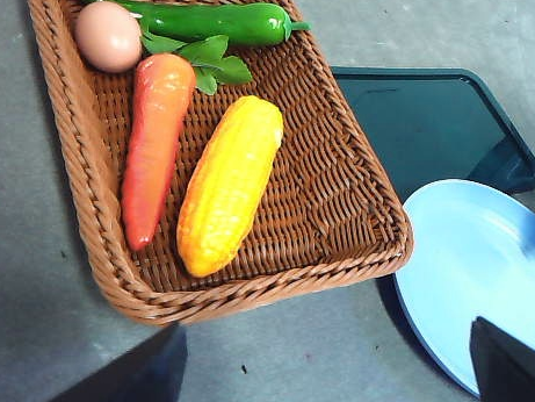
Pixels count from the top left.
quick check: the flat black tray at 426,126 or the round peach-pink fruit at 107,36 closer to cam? the round peach-pink fruit
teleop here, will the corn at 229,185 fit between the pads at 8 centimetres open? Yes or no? yes
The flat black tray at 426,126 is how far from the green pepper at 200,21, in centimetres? 24.3 centimetres
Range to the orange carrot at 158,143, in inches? 13.0 inches
